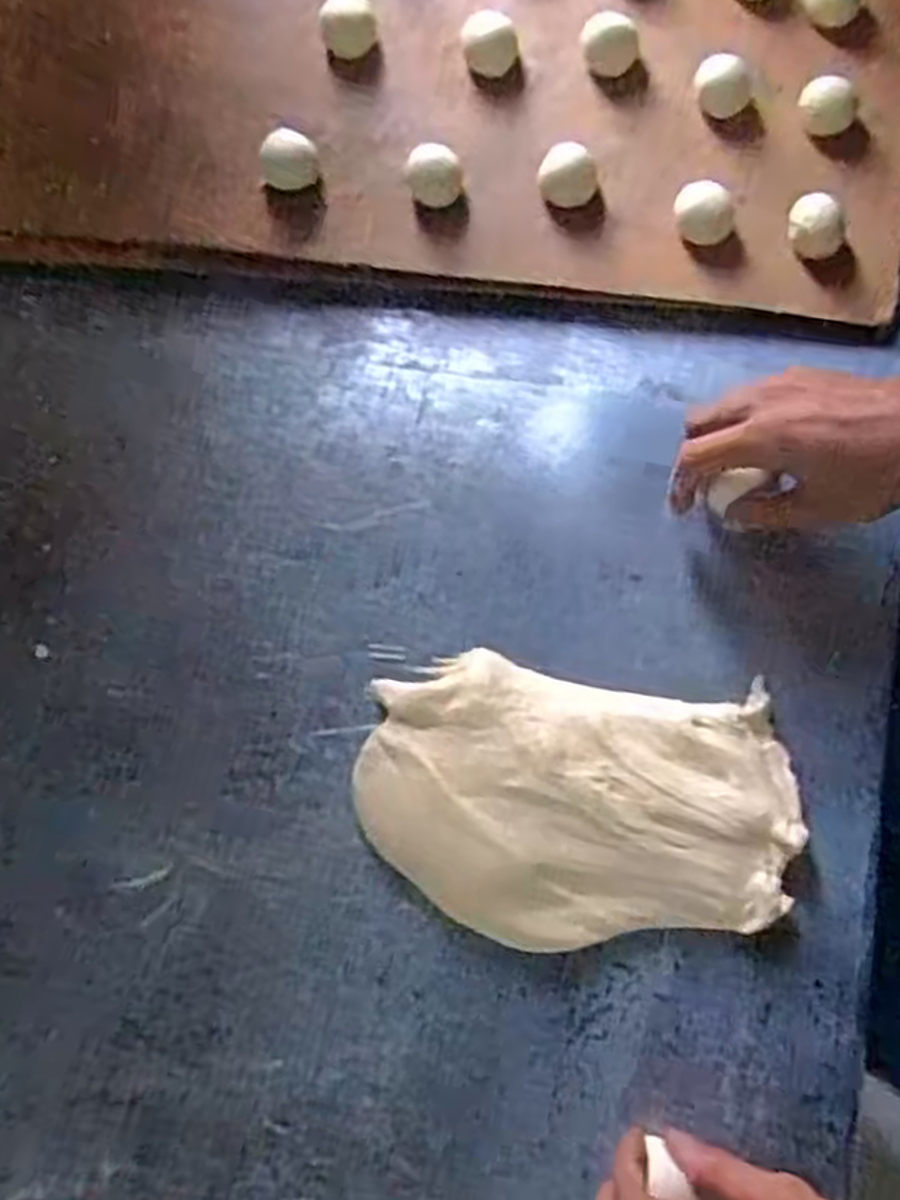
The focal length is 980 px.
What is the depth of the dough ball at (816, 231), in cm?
55.9
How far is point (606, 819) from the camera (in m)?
0.486
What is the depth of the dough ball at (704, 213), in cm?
56.0
